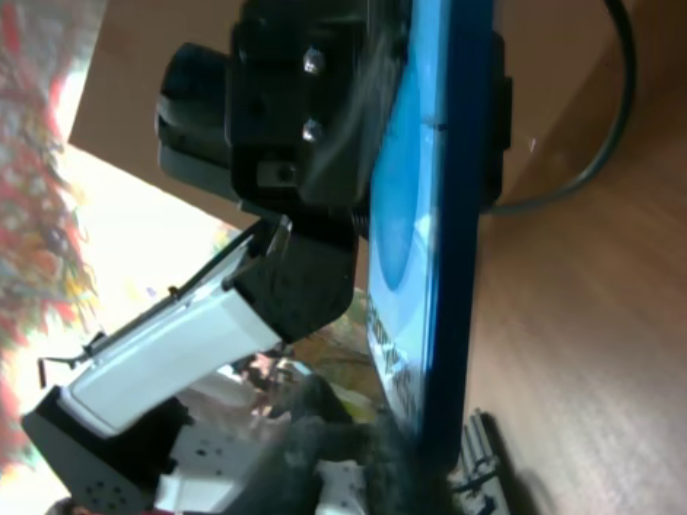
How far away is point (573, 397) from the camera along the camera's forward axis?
0.503 meters

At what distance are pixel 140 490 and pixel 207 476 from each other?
0.167ft

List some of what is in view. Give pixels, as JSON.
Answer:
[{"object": "phone", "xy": [412, 216]}]

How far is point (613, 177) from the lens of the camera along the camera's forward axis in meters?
0.608

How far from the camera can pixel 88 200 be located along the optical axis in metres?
2.486

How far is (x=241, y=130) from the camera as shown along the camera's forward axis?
0.176m

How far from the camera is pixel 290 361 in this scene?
2592mm

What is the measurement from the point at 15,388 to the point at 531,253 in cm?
337.0

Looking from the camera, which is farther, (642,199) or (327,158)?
(642,199)

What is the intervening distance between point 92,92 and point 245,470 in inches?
28.31

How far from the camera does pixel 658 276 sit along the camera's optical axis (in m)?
0.468

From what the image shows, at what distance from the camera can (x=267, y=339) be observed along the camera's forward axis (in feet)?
0.963

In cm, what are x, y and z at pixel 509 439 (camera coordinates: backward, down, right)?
(-56.9, 22.1, 20.1)

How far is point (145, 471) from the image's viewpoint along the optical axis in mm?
375

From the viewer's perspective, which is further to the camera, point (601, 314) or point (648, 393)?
point (601, 314)

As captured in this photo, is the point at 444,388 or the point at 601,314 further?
the point at 601,314

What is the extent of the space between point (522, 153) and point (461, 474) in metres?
0.555

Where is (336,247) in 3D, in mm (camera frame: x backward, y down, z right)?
(-258, -6, -4)
